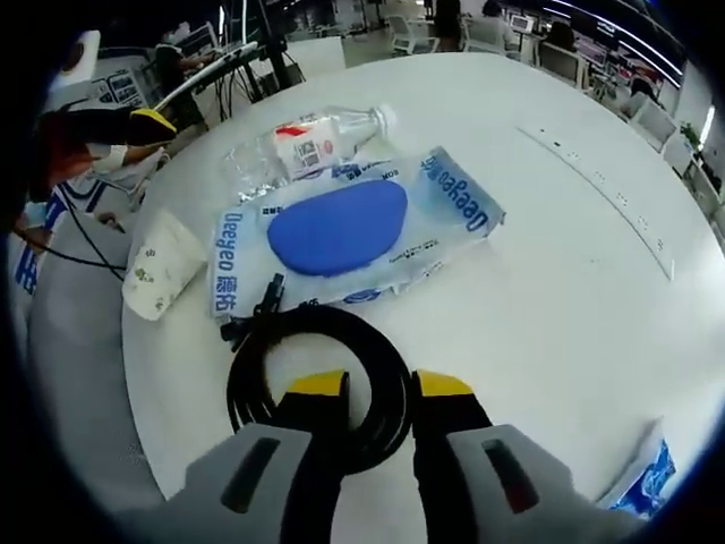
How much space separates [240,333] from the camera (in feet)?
0.431

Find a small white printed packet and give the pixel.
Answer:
[160, 266]

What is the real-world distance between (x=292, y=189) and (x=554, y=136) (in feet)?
1.136

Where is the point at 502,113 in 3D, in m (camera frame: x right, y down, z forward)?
(0.185, -0.217, 0.260)

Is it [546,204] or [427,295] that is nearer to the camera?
[427,295]

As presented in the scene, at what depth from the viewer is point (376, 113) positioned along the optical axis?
0.195m

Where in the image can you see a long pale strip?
(600, 187)

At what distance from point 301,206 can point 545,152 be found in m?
0.279

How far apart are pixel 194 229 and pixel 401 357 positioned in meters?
0.251

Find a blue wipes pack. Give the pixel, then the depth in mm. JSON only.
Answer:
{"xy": [340, 227], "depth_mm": 167}

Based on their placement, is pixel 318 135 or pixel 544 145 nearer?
pixel 318 135

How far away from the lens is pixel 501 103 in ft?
0.924

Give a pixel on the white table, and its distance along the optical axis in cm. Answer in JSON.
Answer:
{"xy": [566, 306], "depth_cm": 12.6}

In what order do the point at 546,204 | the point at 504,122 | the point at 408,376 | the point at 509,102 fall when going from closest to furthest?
the point at 408,376 < the point at 546,204 < the point at 504,122 < the point at 509,102

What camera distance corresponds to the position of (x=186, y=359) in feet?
0.450

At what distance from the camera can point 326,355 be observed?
0.133 meters

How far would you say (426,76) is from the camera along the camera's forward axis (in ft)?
1.184

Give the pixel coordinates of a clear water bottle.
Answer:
(301,146)

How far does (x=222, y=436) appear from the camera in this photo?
0.107 m

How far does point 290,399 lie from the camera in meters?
0.075

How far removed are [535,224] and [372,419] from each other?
183 millimetres

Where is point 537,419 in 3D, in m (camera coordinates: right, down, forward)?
(0.097, 0.093, 0.095)

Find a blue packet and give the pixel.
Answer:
(647, 482)
